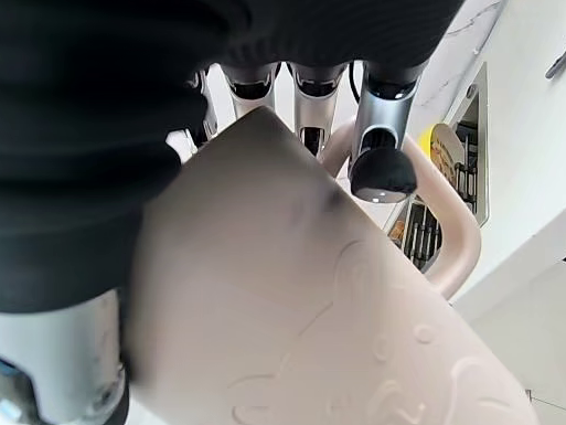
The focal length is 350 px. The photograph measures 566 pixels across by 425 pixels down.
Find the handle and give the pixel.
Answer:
(454, 233)

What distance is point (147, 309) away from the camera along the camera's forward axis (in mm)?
78

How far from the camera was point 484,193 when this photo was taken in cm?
44.3

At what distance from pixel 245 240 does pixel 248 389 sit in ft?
0.11

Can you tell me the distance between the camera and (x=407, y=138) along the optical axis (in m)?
0.12

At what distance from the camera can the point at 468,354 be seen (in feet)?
0.33

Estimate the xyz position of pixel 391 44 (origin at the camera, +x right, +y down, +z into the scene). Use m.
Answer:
(0.023, -0.035, 0.072)

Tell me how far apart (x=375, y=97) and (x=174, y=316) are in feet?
0.25

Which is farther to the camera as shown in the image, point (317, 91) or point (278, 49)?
point (317, 91)

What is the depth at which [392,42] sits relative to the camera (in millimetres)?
72

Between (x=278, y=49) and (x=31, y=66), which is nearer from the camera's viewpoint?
(x=31, y=66)

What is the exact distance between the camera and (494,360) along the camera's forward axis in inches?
4.23

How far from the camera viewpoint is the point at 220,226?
0.08 metres

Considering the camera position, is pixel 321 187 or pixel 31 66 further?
pixel 321 187

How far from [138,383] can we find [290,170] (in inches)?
2.48

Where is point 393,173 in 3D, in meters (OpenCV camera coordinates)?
(0.030, -0.010, 0.093)

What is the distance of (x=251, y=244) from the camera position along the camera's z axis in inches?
3.25

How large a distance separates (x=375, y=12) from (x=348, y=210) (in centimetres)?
4.8
